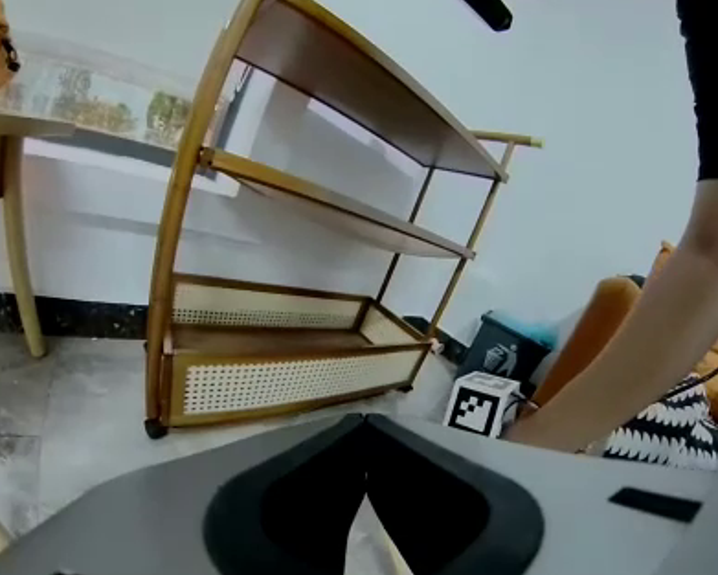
Looking through the camera, the spot at pixel (234, 386) is about 42.7 cm away.
Comparing the spot at pixel (504, 124) with the spot at pixel (371, 195), the nearer to the camera is the spot at pixel (371, 195).
Of the two, the spot at pixel (281, 263) and the spot at pixel (529, 92), the one nearest the camera is the spot at pixel (281, 263).
The spot at pixel (371, 76) has a depth from the camera of 35.9 cm.
From the spot at pixel (278, 379) to the spot at pixel (281, 263) it is 34.6 cm.
The spot at pixel (278, 379) appears at a camera distance of 47.7 cm.
